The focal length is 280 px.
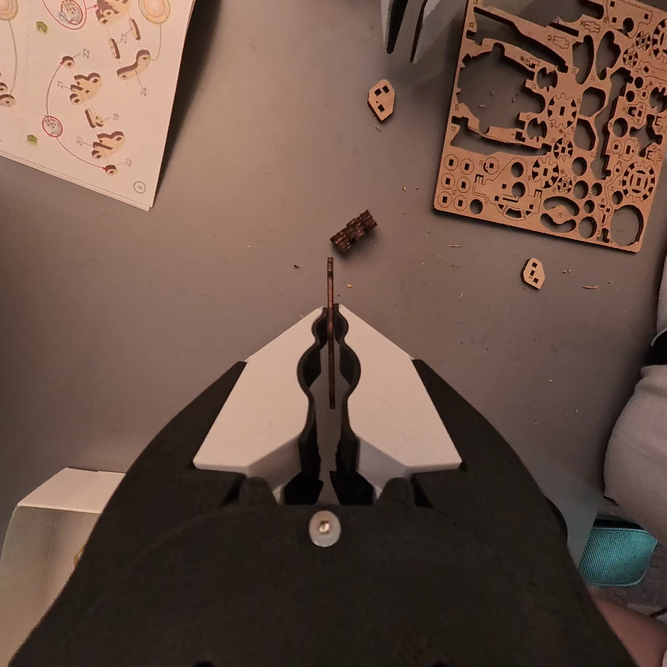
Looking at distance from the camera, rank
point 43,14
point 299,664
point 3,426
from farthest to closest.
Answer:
point 3,426 → point 43,14 → point 299,664

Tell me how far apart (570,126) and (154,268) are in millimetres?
304

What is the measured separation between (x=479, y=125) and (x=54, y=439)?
13.83 inches

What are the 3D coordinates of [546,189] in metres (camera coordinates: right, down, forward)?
(0.156, -0.106, 0.205)

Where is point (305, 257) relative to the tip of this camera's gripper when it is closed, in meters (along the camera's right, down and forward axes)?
(-0.019, -0.037, 0.036)

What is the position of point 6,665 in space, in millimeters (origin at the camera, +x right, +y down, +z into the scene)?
(-199, 202, 170)

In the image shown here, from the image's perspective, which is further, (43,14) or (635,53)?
(635,53)

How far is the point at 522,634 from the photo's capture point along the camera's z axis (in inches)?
1.54

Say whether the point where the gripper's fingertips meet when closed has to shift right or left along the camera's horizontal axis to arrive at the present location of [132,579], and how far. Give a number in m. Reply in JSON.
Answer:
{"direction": "left", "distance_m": 0.031}

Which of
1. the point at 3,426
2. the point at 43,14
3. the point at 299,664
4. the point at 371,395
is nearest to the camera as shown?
the point at 299,664

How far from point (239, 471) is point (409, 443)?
0.133 ft

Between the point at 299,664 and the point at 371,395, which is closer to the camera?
the point at 299,664

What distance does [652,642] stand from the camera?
209 mm

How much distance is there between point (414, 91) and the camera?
0.186m

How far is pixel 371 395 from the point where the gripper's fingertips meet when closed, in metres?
0.078

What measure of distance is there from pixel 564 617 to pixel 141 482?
0.080 meters

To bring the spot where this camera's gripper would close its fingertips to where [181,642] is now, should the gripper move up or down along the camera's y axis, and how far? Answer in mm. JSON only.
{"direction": "down", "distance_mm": 57}

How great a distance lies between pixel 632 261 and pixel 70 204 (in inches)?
15.87

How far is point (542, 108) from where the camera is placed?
7.87 inches

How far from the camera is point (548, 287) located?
0.720ft

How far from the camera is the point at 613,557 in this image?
1.318ft

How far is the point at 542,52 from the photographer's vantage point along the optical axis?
196 mm

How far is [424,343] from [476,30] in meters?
0.208

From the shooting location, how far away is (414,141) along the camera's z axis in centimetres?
19.1

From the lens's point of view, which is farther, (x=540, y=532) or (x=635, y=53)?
(x=635, y=53)

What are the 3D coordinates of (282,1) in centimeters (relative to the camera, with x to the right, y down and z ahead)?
(-3.1, -19.9, 16.8)

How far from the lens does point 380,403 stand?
0.080 m
